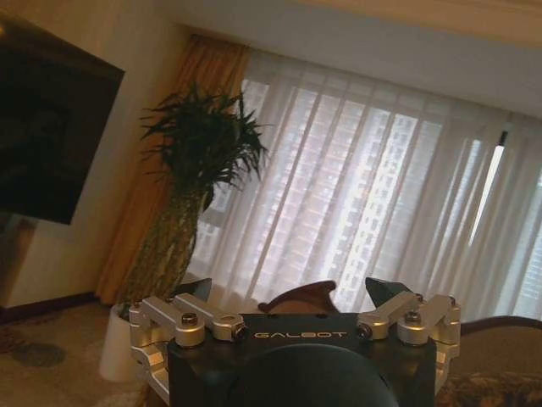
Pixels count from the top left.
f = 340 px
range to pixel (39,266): 210.7 cm
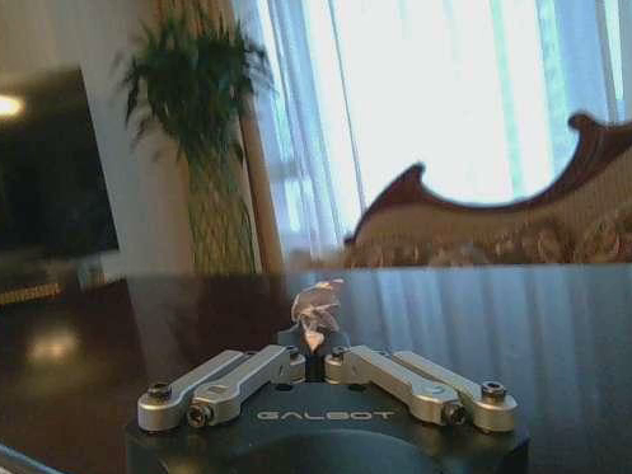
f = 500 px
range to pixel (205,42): 206.7 cm
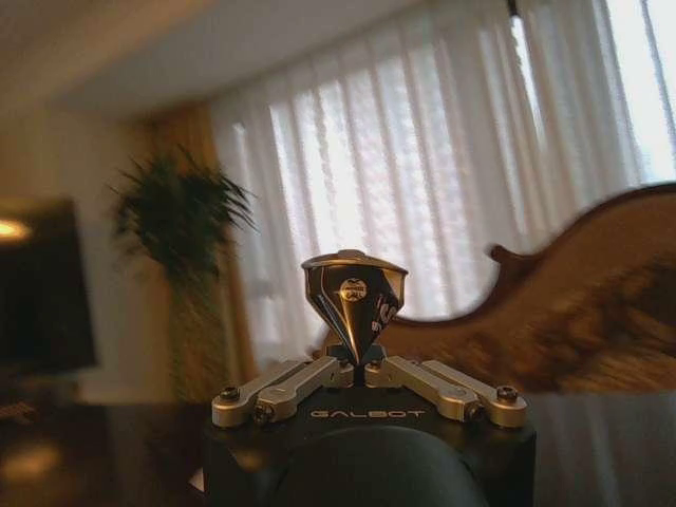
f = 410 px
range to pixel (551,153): 204.5 cm
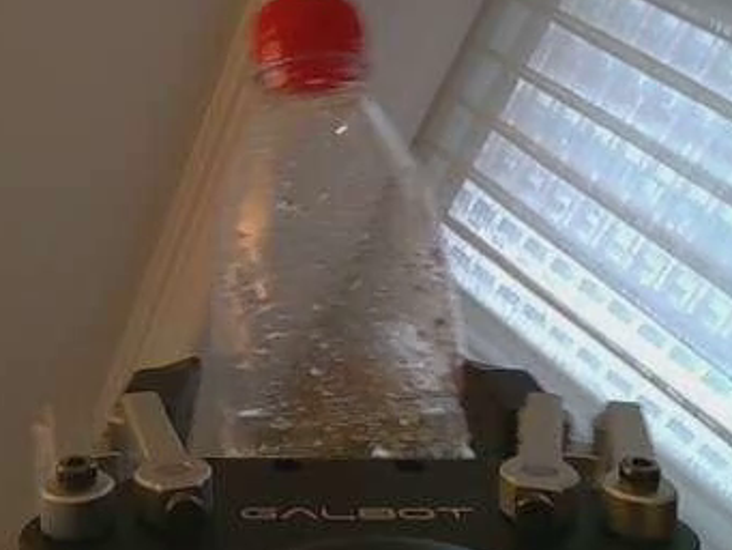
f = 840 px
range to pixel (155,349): 258.7 cm
